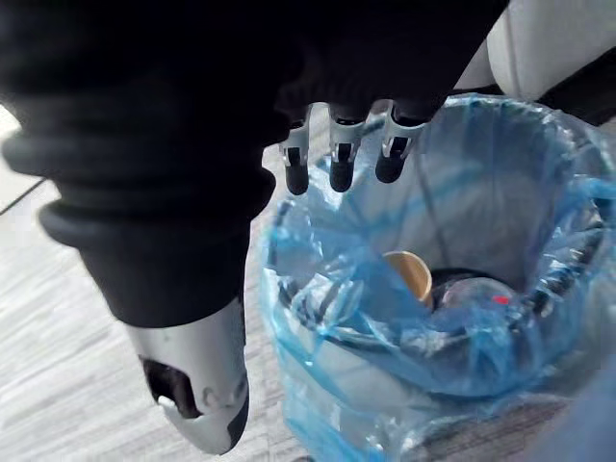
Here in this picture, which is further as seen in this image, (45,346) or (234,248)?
(45,346)

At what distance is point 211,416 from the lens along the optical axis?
0.296 ft

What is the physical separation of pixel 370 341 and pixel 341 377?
1.29 inches

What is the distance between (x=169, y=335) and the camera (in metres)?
0.063

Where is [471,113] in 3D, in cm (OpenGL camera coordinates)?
(13.9, 10.4, -23.9)

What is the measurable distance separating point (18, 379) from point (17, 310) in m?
0.314

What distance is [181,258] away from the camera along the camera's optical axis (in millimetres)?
55

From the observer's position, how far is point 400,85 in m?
0.084

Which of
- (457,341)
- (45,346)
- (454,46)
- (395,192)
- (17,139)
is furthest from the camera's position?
(45,346)

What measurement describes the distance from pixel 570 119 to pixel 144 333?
0.264 m

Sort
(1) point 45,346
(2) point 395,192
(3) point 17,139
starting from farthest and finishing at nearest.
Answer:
(1) point 45,346, (2) point 395,192, (3) point 17,139

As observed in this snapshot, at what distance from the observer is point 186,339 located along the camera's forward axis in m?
0.066

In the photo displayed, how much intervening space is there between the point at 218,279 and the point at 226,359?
29mm

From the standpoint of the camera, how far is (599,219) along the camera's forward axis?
0.504ft

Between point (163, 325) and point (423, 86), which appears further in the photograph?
point (423, 86)

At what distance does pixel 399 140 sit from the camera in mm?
142

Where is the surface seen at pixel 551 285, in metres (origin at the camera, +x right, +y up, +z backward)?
(0.131, -0.024, -0.152)

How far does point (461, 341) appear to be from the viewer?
0.138m

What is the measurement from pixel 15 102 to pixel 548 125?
272 millimetres

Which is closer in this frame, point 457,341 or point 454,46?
point 454,46

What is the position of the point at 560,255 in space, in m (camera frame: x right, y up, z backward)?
(0.140, -0.008, -0.156)

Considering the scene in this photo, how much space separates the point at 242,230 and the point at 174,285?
0.017m

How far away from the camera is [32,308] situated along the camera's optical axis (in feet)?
3.175
